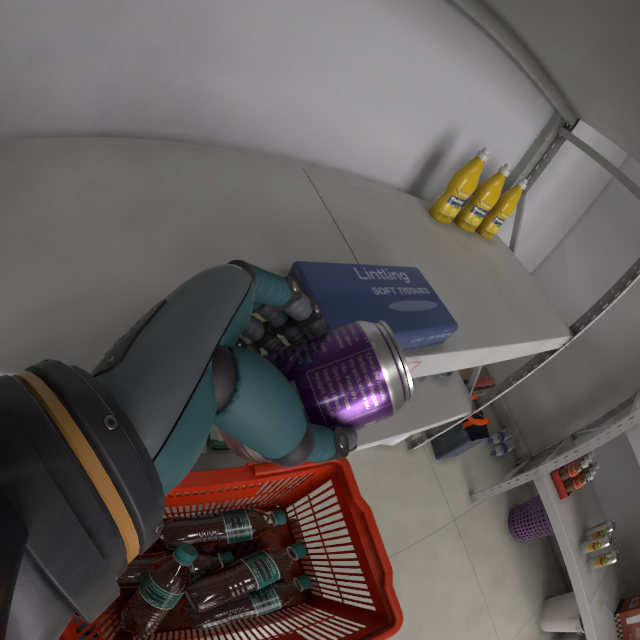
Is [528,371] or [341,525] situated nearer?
[528,371]

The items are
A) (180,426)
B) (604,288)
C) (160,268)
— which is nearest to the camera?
(180,426)

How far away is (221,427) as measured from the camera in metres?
0.10

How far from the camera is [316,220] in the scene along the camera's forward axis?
47.7 centimetres

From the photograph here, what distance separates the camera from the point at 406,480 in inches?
46.81

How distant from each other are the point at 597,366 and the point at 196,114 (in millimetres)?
1868

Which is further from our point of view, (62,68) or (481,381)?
(481,381)

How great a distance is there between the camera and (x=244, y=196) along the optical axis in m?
0.44

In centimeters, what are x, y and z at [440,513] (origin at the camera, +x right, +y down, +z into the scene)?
(52.3, 83.9, 113.2)

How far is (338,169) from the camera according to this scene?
0.71 metres

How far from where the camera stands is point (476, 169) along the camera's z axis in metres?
0.62

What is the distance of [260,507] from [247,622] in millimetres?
253

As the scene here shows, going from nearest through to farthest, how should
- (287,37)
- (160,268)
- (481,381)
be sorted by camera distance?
(160,268) → (287,37) → (481,381)

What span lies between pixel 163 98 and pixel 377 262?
50.7 cm

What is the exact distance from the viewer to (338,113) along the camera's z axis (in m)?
0.59

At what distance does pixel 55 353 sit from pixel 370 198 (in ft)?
2.02

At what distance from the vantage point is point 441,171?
2.616 ft

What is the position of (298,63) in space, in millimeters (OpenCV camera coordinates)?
(-42, -498, 474)

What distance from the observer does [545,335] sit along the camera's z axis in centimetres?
60.3

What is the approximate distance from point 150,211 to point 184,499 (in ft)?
1.31

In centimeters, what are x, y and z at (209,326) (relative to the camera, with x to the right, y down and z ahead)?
(-3.5, 0.2, 9.7)

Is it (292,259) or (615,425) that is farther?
(615,425)

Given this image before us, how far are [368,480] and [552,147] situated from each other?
1379 mm
